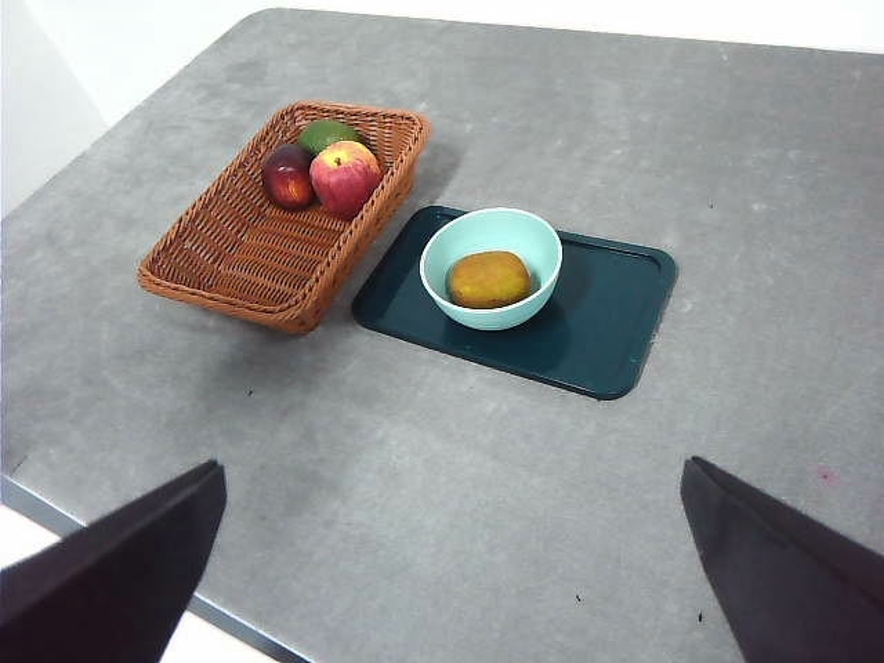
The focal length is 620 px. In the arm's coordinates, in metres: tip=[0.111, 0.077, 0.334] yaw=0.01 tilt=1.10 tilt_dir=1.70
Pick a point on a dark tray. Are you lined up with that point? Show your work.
Dark tray: pixel (609, 323)
Spot straight below the gripper: below the picture
Gap right in the picture ≈ 0.068 m
Gap up in the picture ≈ 0.292 m
Picture right, in the arm's axes = (cos(yaw), sin(yaw)) = (cos(0.01), sin(0.01)) = (1.000, 0.010)
Picture up, in the arm's axes = (-sin(yaw), cos(yaw)) = (-0.010, 1.000)
Move = gap right · picture right + gap up · picture up = 0.068 · (1.000, 0.010) + 0.292 · (-0.010, 1.000) = (0.065, 0.293) m
Target = tip + move = (0.111, 0.077) + (0.065, 0.293) = (0.176, 0.370) m
Distance to move = √(0.065² + 0.293²) = 0.300 m
Lined up (within 0.02 m)? 0.300 ≥ 0.02, so no
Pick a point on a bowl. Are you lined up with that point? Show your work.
Bowl: pixel (492, 312)
Spot straight below the gripper: below the picture
Gap right in the picture ≈ -0.025 m
Gap up in the picture ≈ 0.275 m
Picture right, in the arm's axes = (cos(yaw), sin(yaw)) = (cos(0.01), sin(0.01)) = (1.000, 0.010)
Picture up, in the arm's axes = (-sin(yaw), cos(yaw)) = (-0.010, 1.000)
Move = gap right · picture right + gap up · picture up = -0.025 · (1.000, 0.010) + 0.275 · (-0.010, 1.000) = (-0.028, 0.275) m
Target = tip + move = (0.111, 0.077) + (-0.028, 0.275) = (0.083, 0.352) m
Distance to move = √((-0.028)² + 0.275²) = 0.276 m
Lined up (within 0.02 m)? 0.276 ≥ 0.02, so no
